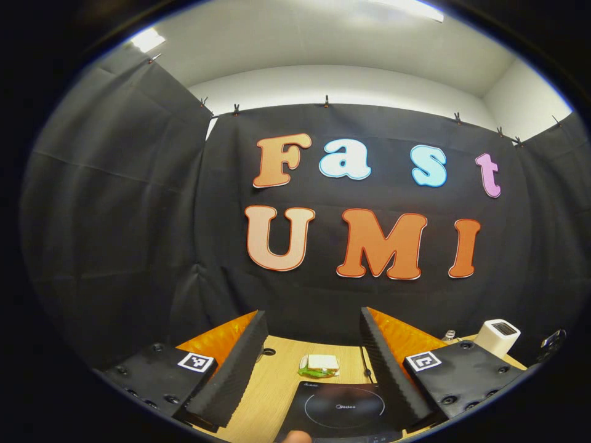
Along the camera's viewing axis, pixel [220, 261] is 87.9 centimeters out.
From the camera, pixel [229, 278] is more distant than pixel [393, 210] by 15.6 centimeters.
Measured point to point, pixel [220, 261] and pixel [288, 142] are 73.7 centimeters apart.
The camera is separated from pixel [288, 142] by 90.5 centimeters.
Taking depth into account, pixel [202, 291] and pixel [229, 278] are 15.4 centimeters apart.
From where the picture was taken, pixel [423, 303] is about 64.0 centimeters away.
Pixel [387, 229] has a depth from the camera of 71.7 centimeters.
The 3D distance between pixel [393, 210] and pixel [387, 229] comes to 9.1 centimeters.
